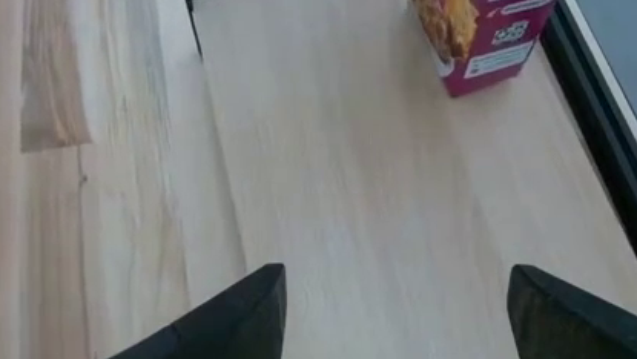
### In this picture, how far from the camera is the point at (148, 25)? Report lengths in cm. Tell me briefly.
About 35.2 cm.

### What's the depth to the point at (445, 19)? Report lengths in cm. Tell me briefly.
About 26.9 cm from the camera.

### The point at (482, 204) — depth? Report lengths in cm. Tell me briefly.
26.5 cm from the camera.

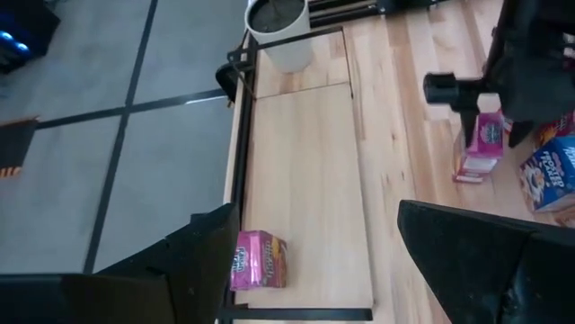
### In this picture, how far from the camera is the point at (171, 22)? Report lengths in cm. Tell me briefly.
About 198.5 cm.

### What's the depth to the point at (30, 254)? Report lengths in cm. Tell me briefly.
About 160.2 cm from the camera.

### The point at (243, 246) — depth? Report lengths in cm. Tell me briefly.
38.3 cm from the camera.

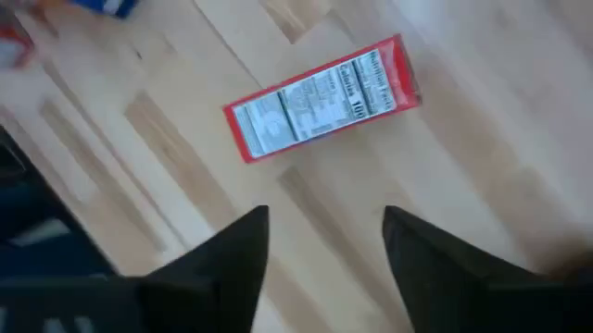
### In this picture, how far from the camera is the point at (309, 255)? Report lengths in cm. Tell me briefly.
About 27.3 cm.

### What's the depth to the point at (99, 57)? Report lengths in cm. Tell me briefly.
About 29.3 cm from the camera.

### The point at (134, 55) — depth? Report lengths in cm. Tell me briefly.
28.3 cm from the camera.

